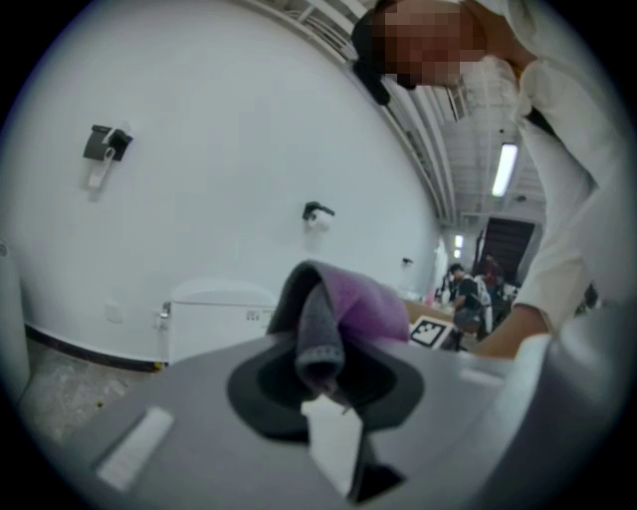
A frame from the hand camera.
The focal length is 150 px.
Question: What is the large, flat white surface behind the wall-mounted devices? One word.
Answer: Wall

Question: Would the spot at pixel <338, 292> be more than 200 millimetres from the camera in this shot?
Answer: no

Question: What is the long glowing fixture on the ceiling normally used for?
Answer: It is used to light up the room.

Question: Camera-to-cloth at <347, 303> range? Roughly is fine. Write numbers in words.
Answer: ninety-six millimetres

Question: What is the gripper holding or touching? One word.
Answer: Cloth

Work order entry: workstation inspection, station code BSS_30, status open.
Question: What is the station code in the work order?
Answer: BSS_30

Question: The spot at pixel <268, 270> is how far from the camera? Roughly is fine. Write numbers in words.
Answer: seven hundred seventy-eight millimetres

